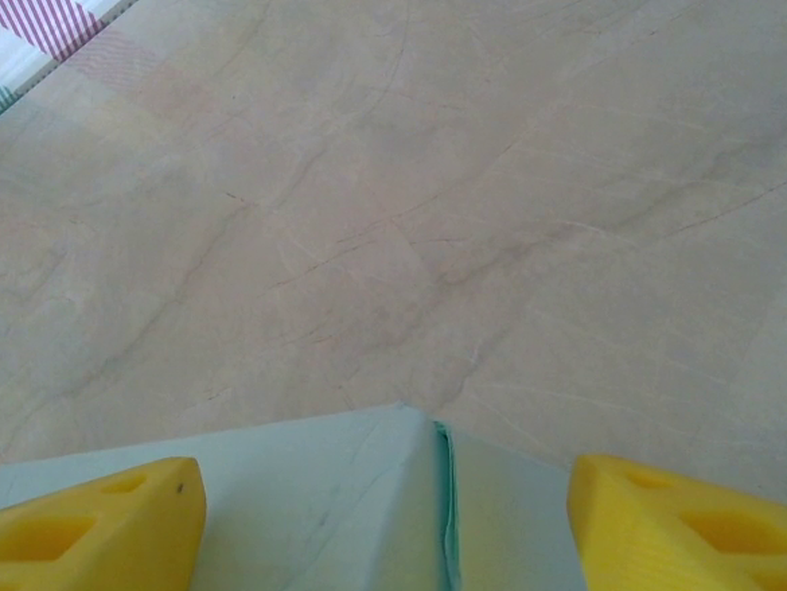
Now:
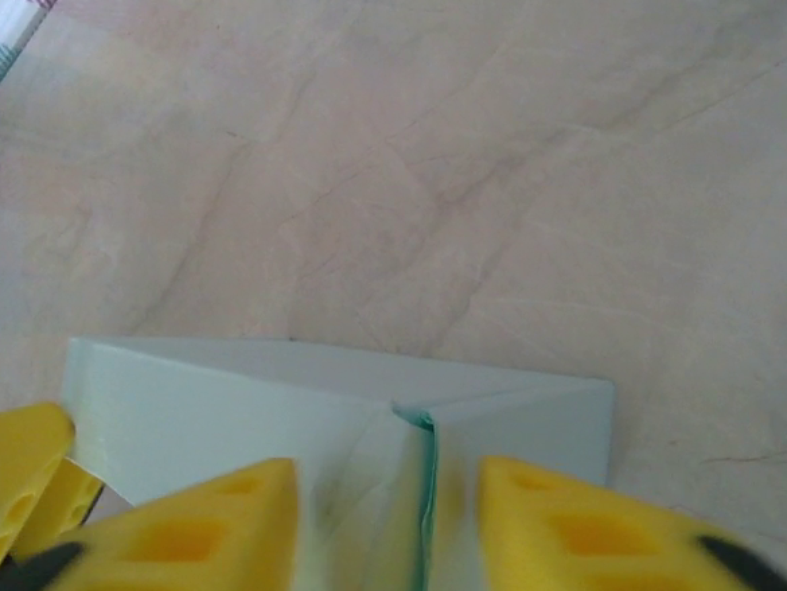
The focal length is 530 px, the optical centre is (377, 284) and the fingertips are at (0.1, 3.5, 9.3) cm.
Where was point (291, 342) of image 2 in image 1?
[263, 410]
